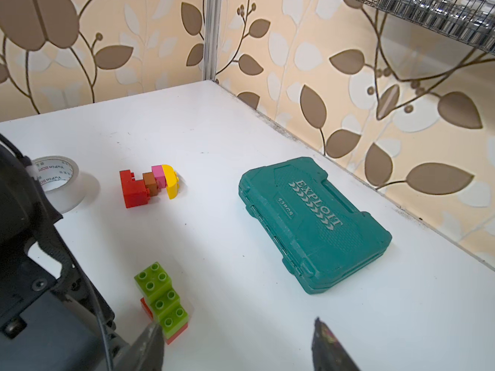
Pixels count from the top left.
<question>Left or right of the gripper: the yellow curved lego brick at (170, 175)?</question>
<answer>left</answer>
<question>What is the depth gap between the gripper fingertips and the yellow curved lego brick at (170, 175), along the approach direction only, in cm?</question>
<answer>39.4 centimetres</answer>
<question>With respect to the gripper, is the square green brick at (153, 280) located on the left or on the right?</question>
<answer>left</answer>
<question>Along the approach axis only, how far from the fingertips to the square green brick at (153, 280), in cm?</question>
<answer>17.7 centimetres</answer>
